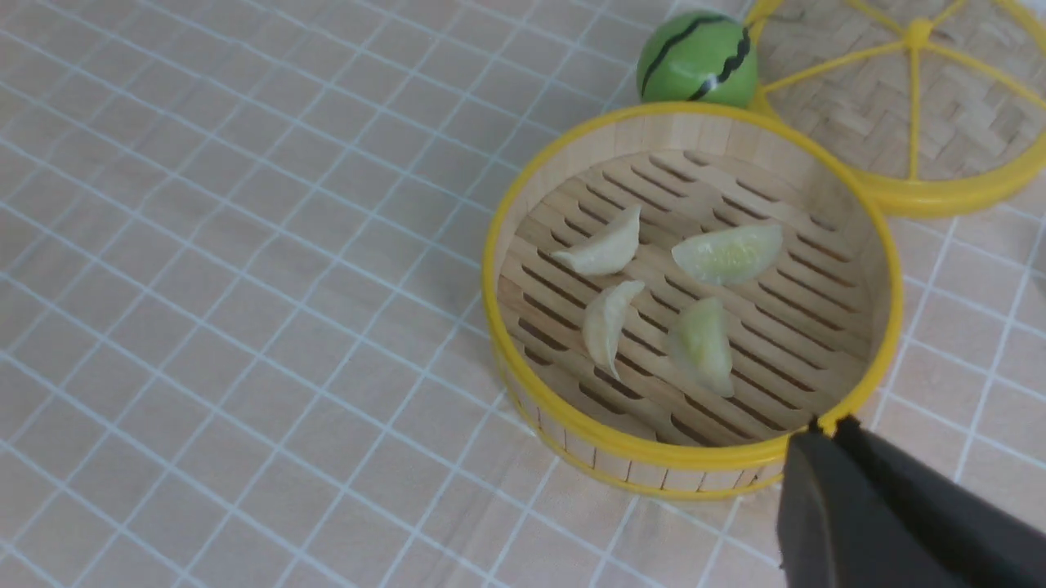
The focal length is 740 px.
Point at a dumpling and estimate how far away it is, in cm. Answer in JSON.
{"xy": [601, 256], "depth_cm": 42.4}
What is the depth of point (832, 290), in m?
0.420
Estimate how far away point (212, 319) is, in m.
0.477
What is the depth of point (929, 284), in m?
0.454
